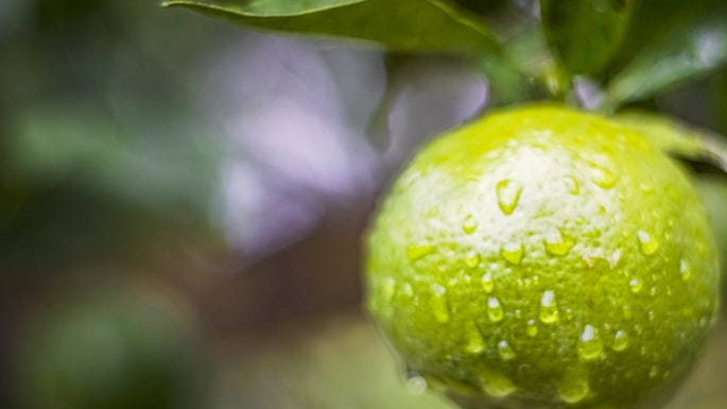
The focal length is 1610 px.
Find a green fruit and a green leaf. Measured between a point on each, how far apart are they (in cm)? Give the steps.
Green fruit: at (547, 271), depth ≈ 23.1 cm
Green leaf: at (360, 15), depth ≈ 23.6 cm
Offset in the image plane ≈ 4.6 cm
Depth offset = 23.6 - 23.1 = 0.5 cm
Straight-line distance = √(offset in the image plane² + depth offset²) = √(4.6² + 0.5²) = 4.6 cm
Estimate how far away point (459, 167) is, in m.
0.241
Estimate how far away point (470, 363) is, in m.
0.236
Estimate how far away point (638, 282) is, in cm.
23.4
